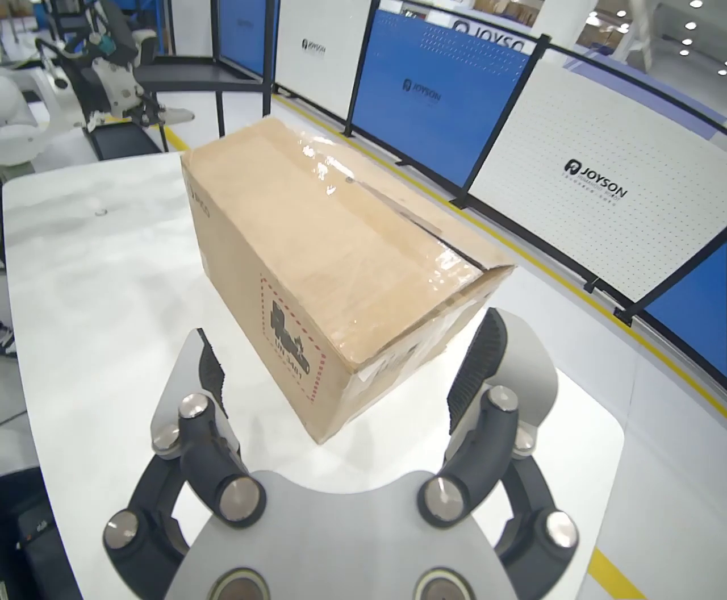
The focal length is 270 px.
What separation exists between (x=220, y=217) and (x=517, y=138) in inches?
93.45

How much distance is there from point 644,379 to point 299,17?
4120 millimetres

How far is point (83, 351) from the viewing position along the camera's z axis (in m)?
0.30

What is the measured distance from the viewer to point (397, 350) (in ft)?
0.68

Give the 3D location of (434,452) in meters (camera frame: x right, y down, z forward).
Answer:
(0.095, 0.165, 0.312)

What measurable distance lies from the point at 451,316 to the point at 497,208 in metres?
2.37

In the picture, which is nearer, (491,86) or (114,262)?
(114,262)

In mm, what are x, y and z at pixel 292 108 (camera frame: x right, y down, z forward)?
(-631, -2126, 2841)

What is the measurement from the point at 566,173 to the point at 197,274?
2.35 m

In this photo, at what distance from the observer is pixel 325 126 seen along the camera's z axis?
106.90 inches

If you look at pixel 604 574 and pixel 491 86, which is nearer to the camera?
pixel 604 574

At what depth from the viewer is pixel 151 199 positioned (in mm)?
496

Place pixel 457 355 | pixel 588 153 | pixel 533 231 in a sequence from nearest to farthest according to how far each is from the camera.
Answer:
pixel 457 355 → pixel 588 153 → pixel 533 231

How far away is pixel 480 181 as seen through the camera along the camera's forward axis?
2.17 metres

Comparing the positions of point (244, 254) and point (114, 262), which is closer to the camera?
point (244, 254)

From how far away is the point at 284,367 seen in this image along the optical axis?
277mm

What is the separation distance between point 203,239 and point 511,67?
2.44 m

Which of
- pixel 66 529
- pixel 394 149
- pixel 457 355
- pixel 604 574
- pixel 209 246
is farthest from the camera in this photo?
pixel 394 149

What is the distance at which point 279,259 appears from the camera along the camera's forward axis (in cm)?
21.1

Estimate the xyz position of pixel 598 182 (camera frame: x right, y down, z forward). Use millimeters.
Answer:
(1632, -821, 1658)

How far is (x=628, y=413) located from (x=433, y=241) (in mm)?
1782

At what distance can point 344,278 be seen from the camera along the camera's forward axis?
7.91 inches

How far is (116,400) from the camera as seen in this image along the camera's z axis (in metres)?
0.28
